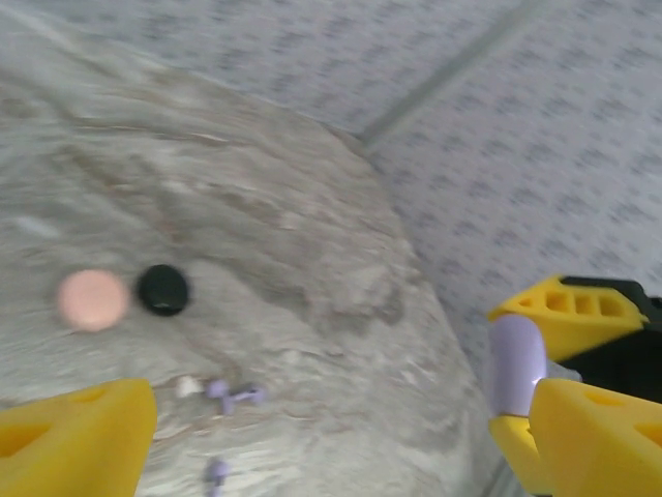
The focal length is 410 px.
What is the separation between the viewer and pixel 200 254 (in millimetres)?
431

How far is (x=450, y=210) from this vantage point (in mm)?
879

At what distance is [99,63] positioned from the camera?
0.46 meters

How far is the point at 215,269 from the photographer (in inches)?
17.21

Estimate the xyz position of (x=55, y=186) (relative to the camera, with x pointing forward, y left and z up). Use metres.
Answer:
(0.348, 0.243, 0.054)

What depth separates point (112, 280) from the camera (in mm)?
327

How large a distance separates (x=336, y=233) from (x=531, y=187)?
410 millimetres

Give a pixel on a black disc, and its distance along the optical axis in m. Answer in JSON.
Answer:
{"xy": [163, 290], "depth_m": 0.356}

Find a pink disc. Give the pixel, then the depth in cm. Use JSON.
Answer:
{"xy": [93, 300], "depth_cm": 30.8}

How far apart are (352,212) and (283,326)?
0.32 metres

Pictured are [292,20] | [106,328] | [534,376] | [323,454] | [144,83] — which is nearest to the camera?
[534,376]

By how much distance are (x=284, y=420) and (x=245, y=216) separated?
9.71 inches

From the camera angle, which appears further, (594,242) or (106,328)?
(594,242)

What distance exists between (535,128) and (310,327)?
0.60 metres

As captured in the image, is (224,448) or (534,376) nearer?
(534,376)

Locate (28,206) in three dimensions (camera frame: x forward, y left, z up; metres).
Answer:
(0.324, 0.248, 0.034)

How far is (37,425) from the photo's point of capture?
68 mm

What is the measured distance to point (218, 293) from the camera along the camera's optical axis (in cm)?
42.5

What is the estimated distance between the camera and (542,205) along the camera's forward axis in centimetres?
77.4
